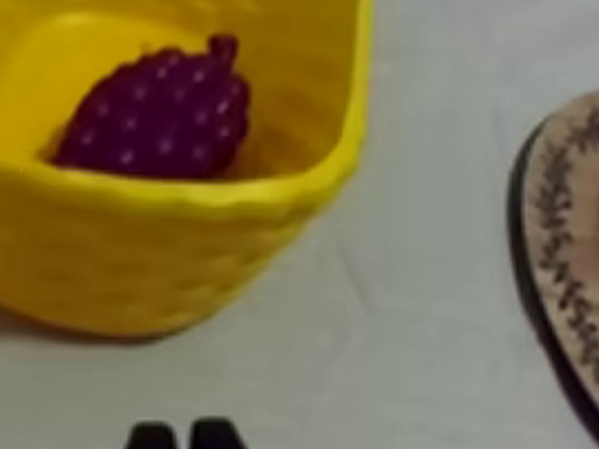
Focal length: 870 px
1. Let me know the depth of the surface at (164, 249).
Around 286 mm.
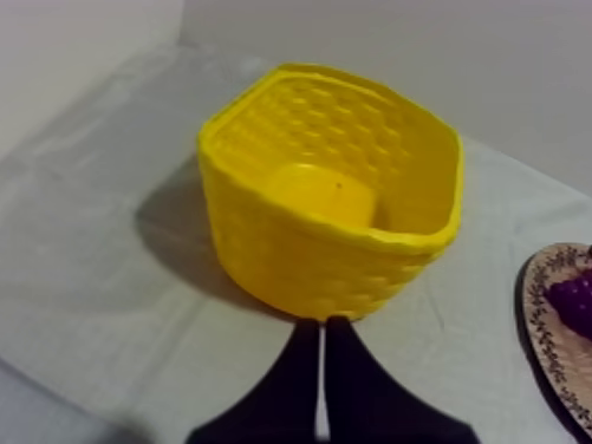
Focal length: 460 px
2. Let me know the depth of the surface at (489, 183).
Around 590 mm.
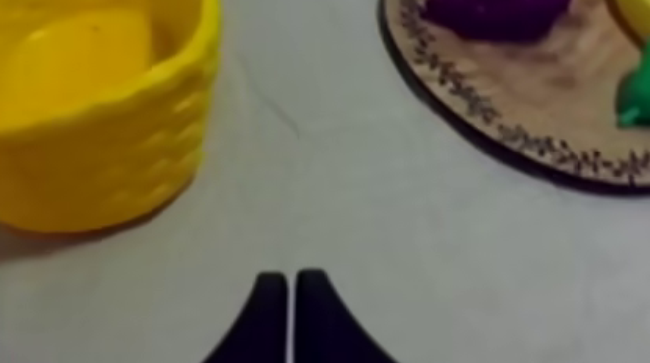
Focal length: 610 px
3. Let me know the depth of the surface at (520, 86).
Around 401 mm.
